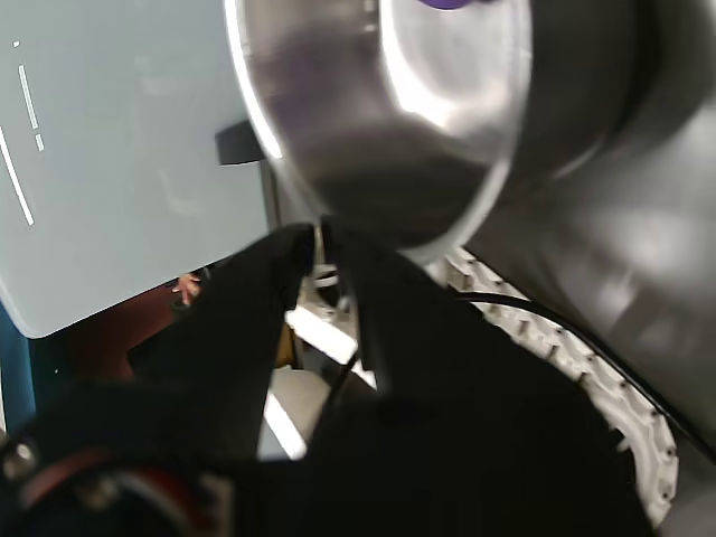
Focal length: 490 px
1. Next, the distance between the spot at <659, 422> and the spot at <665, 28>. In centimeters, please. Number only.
19
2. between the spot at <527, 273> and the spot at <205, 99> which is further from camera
spot at <205, 99>
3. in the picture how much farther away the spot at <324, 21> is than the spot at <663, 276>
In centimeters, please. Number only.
8
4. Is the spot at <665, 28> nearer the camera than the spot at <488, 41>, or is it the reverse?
spot at <665, 28>
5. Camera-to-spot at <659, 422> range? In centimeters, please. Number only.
19
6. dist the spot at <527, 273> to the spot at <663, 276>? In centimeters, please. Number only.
10
